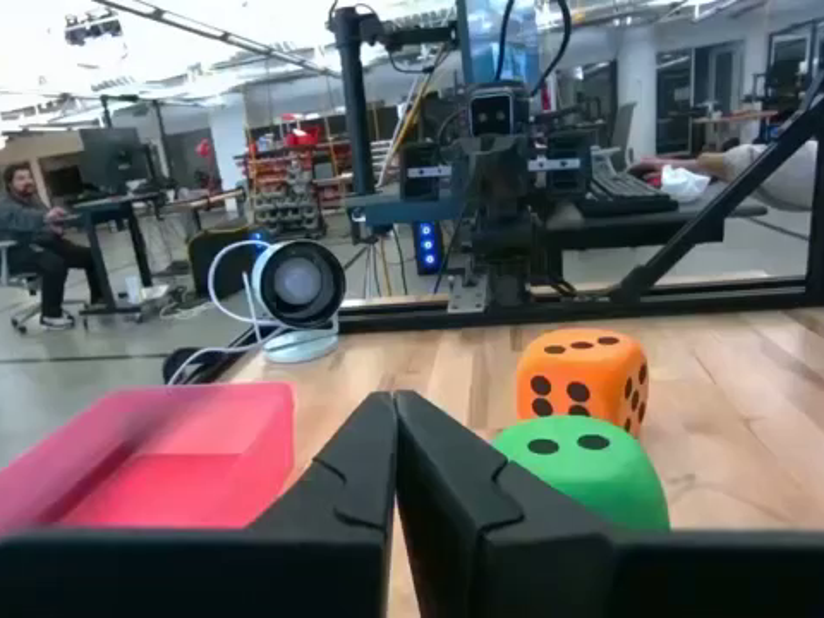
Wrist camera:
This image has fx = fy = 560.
fingertip-to-green die near x=581, y=454 lateral offset: Right by 11.6 cm
the orange die near x=584, y=363 along-axis offset from the gripper tips: 27.0 cm
fingertip-to-orange die near x=584, y=363 lateral offset: Right by 16.4 cm
